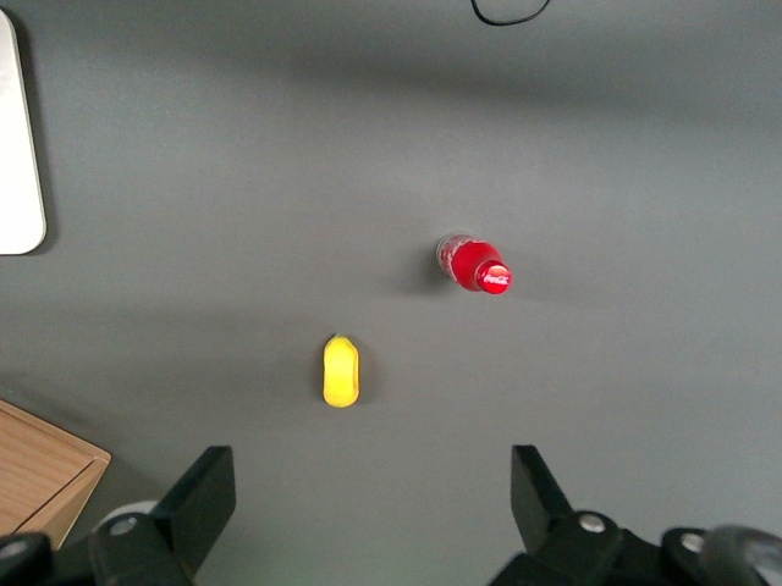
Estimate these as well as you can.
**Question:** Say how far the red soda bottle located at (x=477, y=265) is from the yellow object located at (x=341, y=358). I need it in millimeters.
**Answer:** 209 millimeters or so.

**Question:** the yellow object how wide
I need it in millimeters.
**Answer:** It measures about 40 millimeters.

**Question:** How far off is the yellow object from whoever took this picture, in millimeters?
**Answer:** Approximately 571 millimeters.

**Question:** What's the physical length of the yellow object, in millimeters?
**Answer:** I'd guess 85 millimeters.

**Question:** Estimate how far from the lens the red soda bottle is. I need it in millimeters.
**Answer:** Looks like 457 millimeters.

